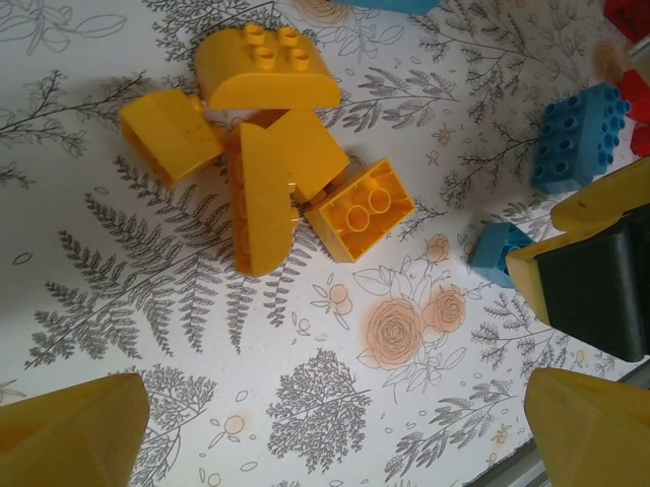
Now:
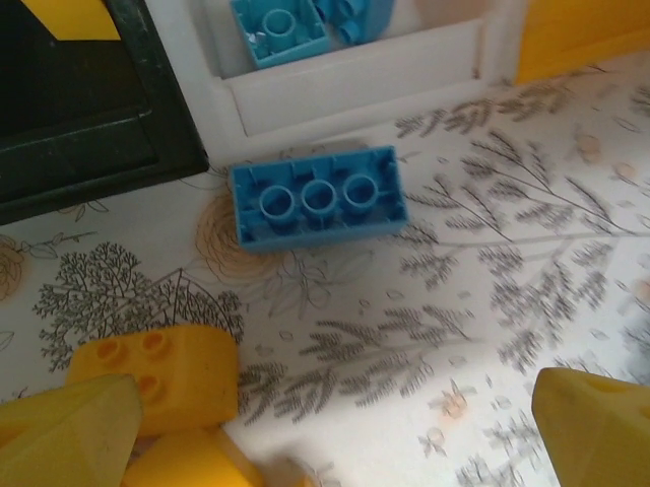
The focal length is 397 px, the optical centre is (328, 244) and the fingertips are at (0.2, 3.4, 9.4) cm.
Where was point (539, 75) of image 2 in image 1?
out of view
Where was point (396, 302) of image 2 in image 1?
[416, 66]
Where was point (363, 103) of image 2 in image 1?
out of view
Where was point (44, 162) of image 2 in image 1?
out of view
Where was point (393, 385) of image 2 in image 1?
[413, 119]
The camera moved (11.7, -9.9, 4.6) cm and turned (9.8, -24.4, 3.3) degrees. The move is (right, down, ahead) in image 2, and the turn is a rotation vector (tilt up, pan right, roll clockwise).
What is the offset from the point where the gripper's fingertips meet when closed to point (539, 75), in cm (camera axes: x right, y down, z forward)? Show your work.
Same point in image 1: out of view, so can't triangulate
Depth by eye ≈ 15.5 cm
Right of the camera ≈ 8.4 cm
Down from the camera ≈ -6.7 cm
Offset = (right, down, depth) - fingertips = (8.4, -6.7, 15.5) - (0.2, 3.4, 9.4) = (8.2, -10.1, 6.1) cm
Between the fingers? no
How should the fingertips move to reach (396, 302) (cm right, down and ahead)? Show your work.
Same point in image 1: (416, 66)
Lens distortion: small
Corrected for the turn = (416, 66) rotated by (-9.8, 24.4, -3.3) degrees = (601, 106)
Shift in x = 601 - 396 = 205 px
Pixels from centre = 601 - 328 = 273 px
Depth = (focal length · move right - pixels from centre · move ahead) / shift = (397 · 11.7 - 273 · 4.6) / 205 = (4644.9 - 1255.8) / 205 = 3389.1 / 205 = 16.5 cm
Right of the camera = (x - centre x) · depth / focal length = (396 - 328) · 16.5 / 397 = 2.8 cm
Down from the camera = (y - centre y) · depth / focal length = (302 - 244) · 16.5 / 397 = 2.4 cm
Offset = (right, down, depth) - fingertips = (2.8, 2.4, 16.5) - (0.2, 3.4, 9.4) = (2.6, -1.0, 7.1) cm
Between the fingers? no
